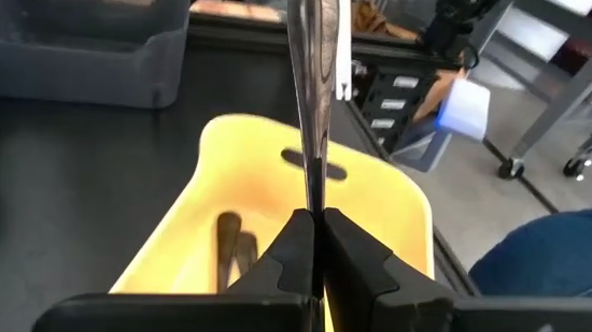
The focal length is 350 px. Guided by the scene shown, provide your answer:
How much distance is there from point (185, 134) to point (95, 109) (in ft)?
0.28

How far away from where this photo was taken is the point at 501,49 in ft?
7.49

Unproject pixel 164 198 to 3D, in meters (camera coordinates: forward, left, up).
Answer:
(0.262, 0.101, -0.025)

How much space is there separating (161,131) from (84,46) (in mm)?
175

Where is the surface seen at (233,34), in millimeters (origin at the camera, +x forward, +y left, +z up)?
(469, 86, 179)

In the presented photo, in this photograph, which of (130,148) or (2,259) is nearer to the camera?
(2,259)

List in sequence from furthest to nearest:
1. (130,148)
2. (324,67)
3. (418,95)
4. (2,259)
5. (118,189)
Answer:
(418,95)
(130,148)
(118,189)
(2,259)
(324,67)

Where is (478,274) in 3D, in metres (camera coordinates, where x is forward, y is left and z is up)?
(0.514, -0.264, -0.157)

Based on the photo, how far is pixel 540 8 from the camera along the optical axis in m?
2.18

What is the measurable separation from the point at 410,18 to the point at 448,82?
32.7 cm

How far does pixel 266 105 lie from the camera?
1.279 feet

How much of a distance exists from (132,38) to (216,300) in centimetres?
45.4

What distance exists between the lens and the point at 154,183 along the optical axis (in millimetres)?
270

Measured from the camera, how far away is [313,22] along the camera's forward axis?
9.7 cm

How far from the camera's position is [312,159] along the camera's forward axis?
0.10 m

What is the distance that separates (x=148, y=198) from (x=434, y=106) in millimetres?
803

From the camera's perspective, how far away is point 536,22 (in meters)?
2.33

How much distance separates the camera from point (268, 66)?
1.508ft

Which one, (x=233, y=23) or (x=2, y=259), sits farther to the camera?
(x=233, y=23)

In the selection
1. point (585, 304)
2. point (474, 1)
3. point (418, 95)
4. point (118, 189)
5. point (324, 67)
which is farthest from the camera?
point (418, 95)

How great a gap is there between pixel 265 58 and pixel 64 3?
243mm

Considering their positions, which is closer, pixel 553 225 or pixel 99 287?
pixel 99 287

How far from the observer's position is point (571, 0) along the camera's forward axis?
7.033ft
